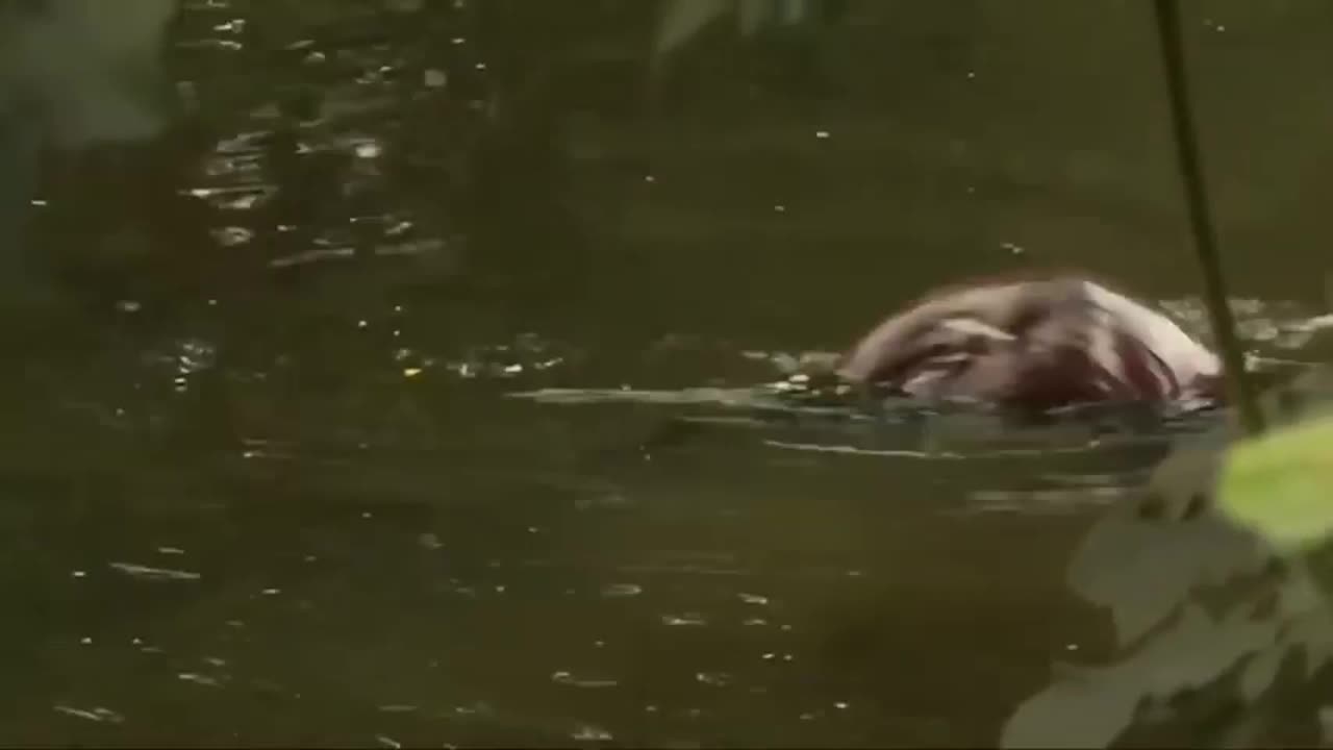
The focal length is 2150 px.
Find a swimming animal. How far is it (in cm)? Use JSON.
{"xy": [1033, 347], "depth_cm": 170.1}
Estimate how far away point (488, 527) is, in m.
1.682
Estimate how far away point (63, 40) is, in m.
1.880
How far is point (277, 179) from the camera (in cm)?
183.3
